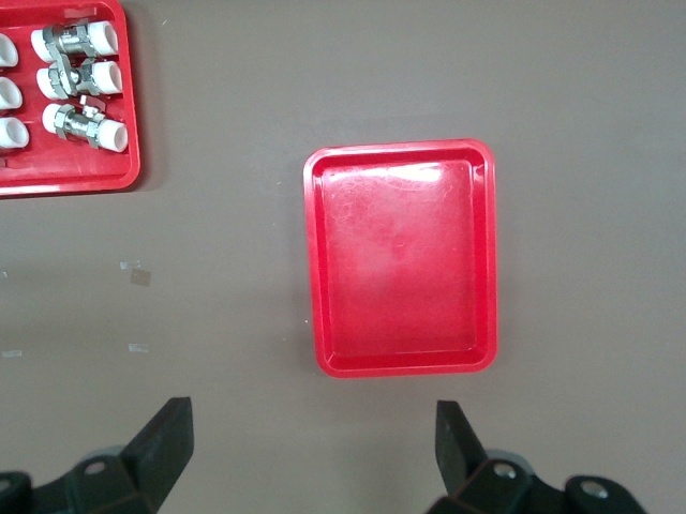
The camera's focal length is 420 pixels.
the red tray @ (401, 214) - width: 26cm
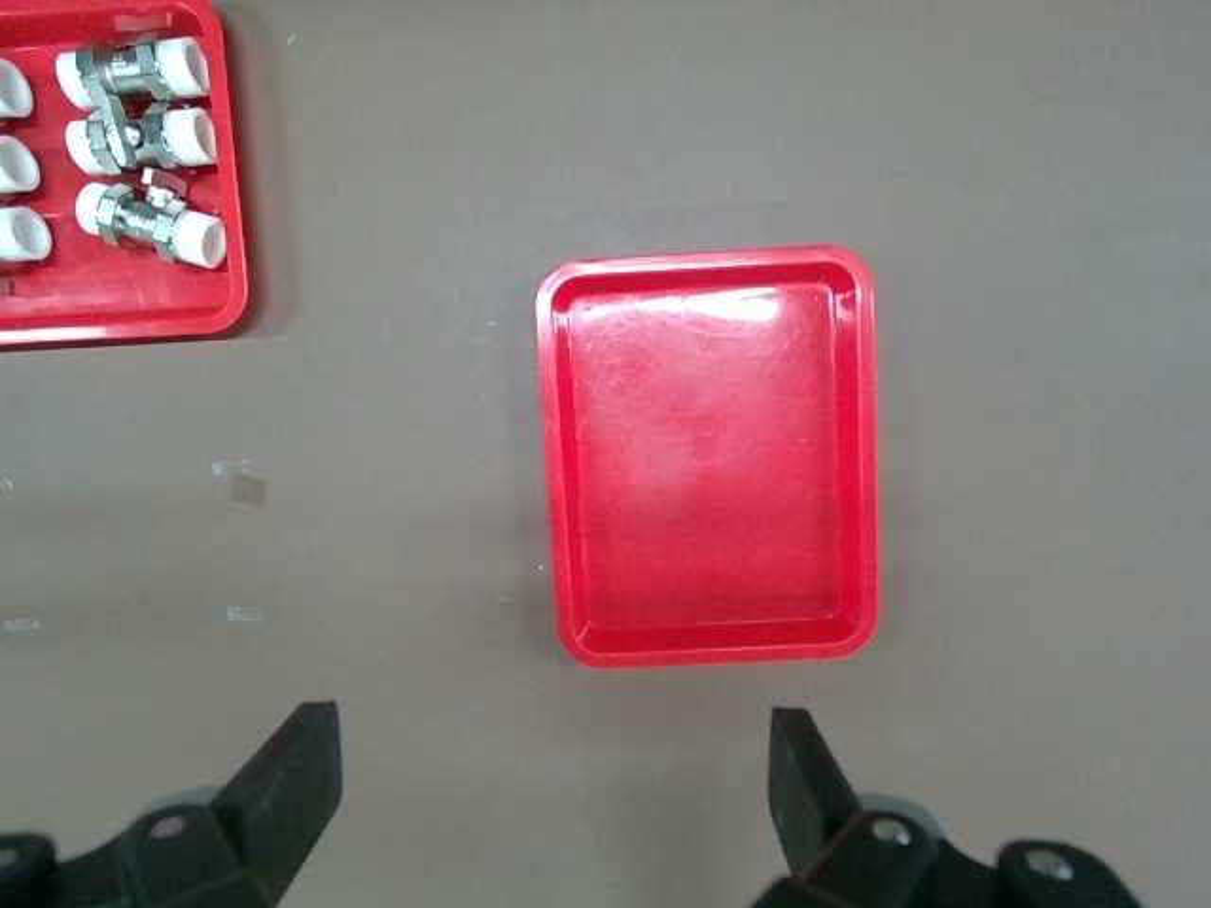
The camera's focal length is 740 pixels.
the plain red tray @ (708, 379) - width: 26cm
